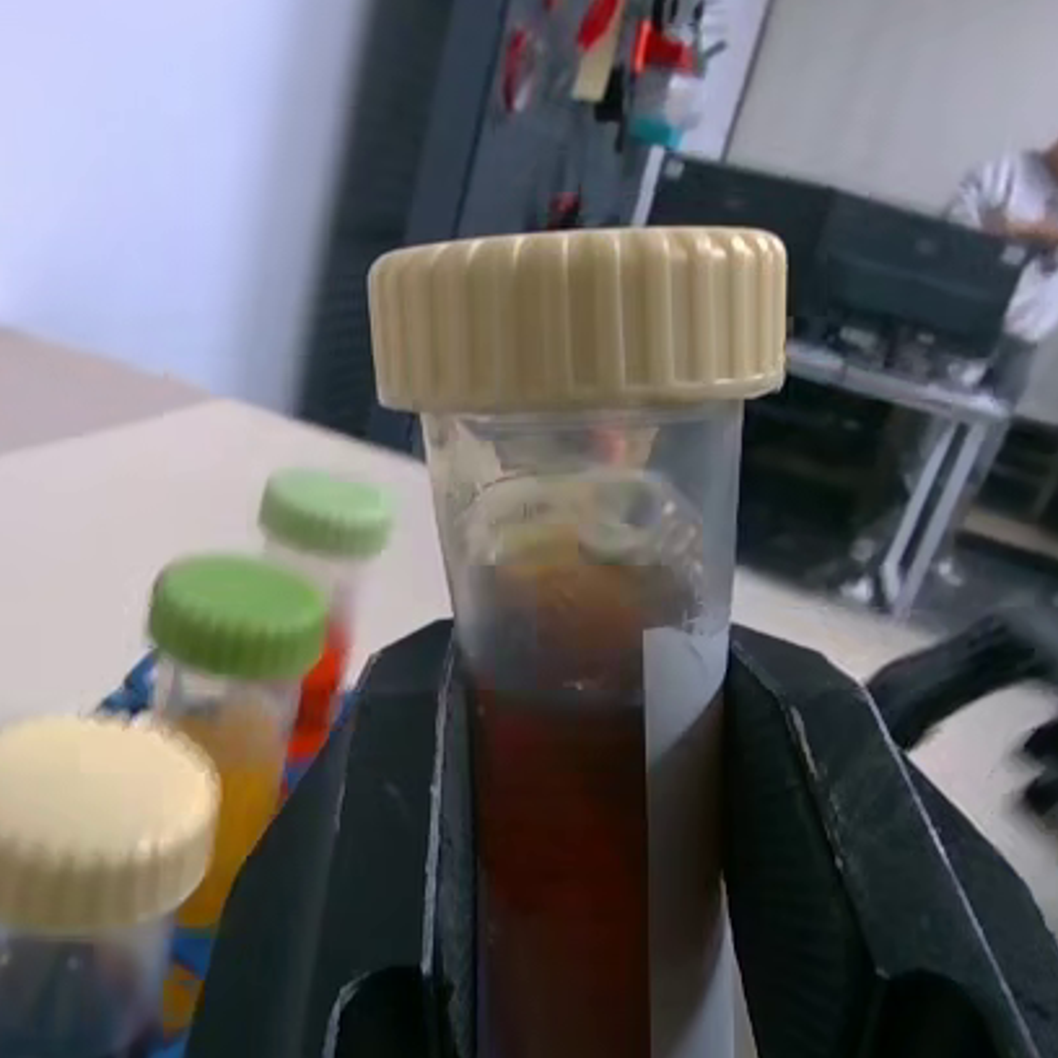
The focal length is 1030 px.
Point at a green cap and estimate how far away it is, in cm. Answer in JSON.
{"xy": [226, 615], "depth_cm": 19.8}
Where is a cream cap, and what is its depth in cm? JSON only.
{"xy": [602, 317], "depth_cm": 7.1}
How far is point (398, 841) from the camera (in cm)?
6.4
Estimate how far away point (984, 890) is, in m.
0.061
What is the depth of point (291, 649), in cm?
20.5
